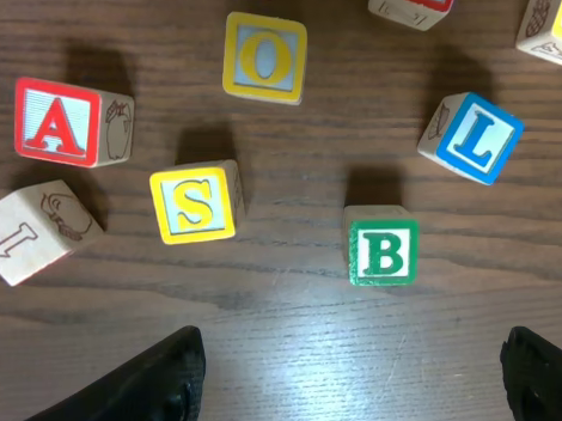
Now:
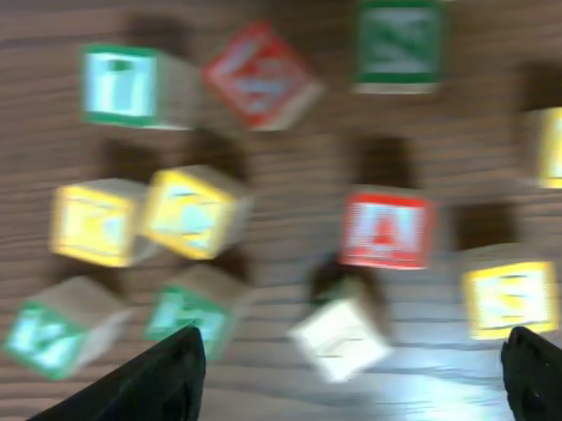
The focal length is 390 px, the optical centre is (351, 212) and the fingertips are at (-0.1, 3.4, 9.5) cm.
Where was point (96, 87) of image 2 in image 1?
out of view
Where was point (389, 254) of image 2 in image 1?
[61, 148]
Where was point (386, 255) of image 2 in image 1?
[59, 149]
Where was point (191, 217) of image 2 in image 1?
out of view
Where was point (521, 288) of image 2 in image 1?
[203, 194]
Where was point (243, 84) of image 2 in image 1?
out of view
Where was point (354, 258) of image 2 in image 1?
[30, 151]
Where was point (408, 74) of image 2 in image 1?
out of view
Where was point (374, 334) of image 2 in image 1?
[55, 234]
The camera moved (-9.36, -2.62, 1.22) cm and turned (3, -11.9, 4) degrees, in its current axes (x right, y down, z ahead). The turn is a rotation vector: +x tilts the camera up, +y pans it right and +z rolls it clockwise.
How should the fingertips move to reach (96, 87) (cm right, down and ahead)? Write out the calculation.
Match in image 1: out of view, so can't triangulate
Estimated depth ≈ 15.1 cm
Right of the camera = (x - centre x) × depth / focal length = (96 - 351) × 15.1 / 390 = -9.9 cm
Down from the camera = (y - centre y) × depth / focal length = (87 - 212) × 15.1 / 390 = -4.8 cm
Offset = (right, down, depth) - fingertips = (-9.9, -4.8, 15.1) - (-0.1, 3.4, 9.5) = (-9.8, -8.2, 5.6) cm
Between the fingers? no
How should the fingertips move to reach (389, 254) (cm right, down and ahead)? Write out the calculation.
Match in image 1: (61, 148)
Lens distortion: small
With the camera's turn undone = (61, 148) rotated by (-3, 11.9, -4) degrees = (170, 190)
Disparity in x = 170 - 389 = -219 px
Pixels from centre = 170 - 351 = -181 px
Depth = (focal length × move right - pixels from centre × move ahead) / disparity = (390 × (-9.36) - (-181) × 1.22) / (-219) = (-3650.4 - (-220.82)) / (-219) = -3429.58 / (-219) = 15.7 cm
Right of the camera = (x - centre x) × depth / focal length = (389 - 351) × 15.7 / 390 = 1.5 cm
Down from the camera = (y - centre y) × depth / focal length = (254 - 212) × 15.7 / 390 = 1.7 cm
Offset = (right, down, depth) - fingertips = (1.5, 1.7, 15.7) - (-0.1, 3.4, 9.5) = (1.6, -1.7, 6.2) cm
Between the fingers? no
